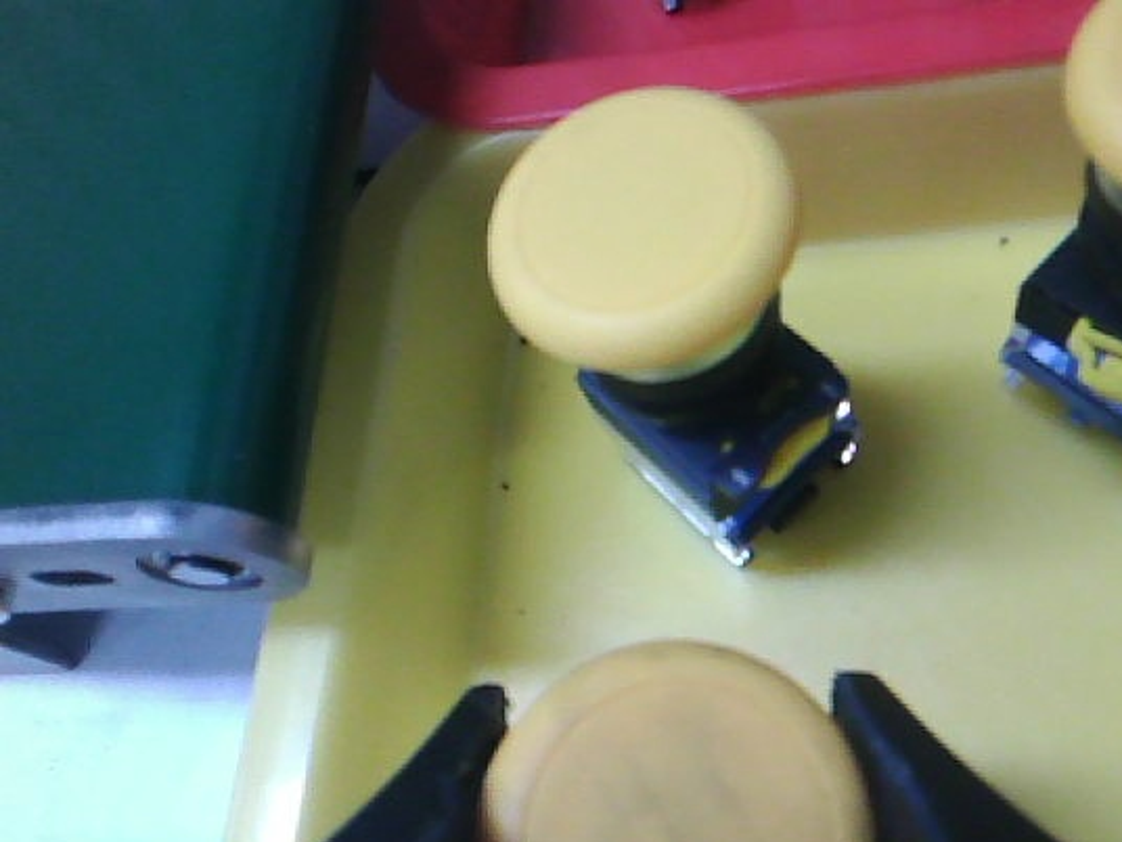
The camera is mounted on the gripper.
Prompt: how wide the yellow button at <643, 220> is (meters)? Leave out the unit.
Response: 0.037

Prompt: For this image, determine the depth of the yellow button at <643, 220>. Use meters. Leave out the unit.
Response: 0.120

